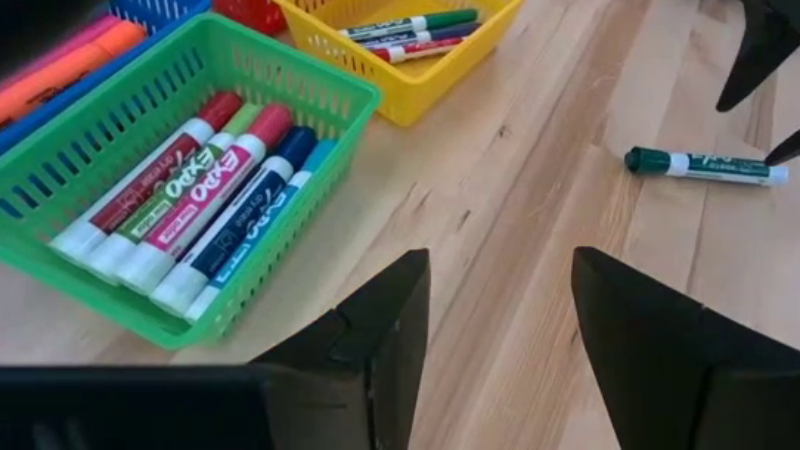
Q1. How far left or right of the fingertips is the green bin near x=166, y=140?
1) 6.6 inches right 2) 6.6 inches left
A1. 2

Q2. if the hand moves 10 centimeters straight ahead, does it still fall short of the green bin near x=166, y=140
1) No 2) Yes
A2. 2

